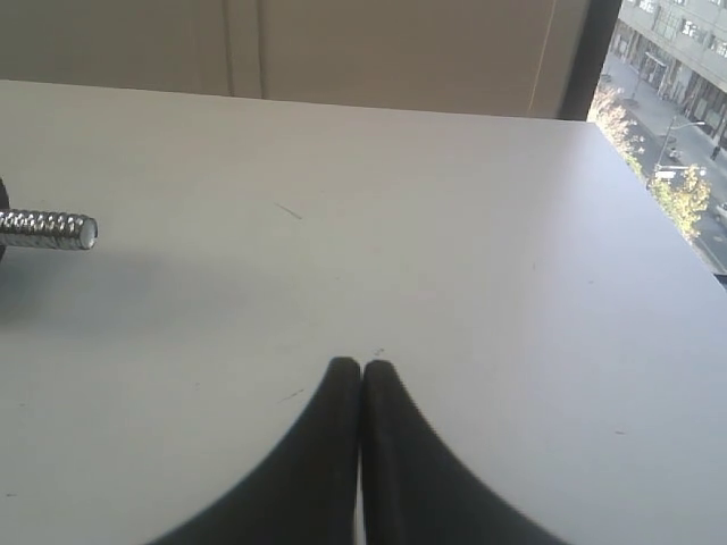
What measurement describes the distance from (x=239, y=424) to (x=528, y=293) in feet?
0.72

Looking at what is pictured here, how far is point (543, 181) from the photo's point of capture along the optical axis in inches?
21.12

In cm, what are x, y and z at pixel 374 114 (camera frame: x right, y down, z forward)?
(1.4, -15.8, 65.4)

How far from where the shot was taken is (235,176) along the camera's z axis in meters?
0.53

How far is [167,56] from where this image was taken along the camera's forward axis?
0.89m

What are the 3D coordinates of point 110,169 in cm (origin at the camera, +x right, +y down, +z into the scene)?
(-23.7, -7.5, 53.1)

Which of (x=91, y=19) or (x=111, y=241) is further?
(x=91, y=19)

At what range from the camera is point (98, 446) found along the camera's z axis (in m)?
0.29

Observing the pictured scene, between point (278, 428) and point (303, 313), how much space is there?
9.0cm

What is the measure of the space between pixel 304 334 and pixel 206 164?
25.6cm

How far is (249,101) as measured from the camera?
0.68 meters

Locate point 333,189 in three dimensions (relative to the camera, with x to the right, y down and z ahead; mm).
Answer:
(-26, -55, 513)

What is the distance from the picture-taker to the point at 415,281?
409mm

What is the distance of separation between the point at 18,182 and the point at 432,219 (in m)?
0.37

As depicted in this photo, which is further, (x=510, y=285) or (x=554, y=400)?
(x=510, y=285)

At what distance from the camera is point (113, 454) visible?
28.8 cm

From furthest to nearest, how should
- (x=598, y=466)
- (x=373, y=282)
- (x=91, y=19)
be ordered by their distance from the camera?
(x=91, y=19) → (x=373, y=282) → (x=598, y=466)

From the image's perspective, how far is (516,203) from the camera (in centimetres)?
50.2

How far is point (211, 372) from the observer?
0.33 m

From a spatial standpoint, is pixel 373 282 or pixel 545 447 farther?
pixel 373 282

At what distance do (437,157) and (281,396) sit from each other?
1.088 ft

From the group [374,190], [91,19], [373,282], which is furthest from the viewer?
[91,19]

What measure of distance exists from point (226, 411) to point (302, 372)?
0.05m
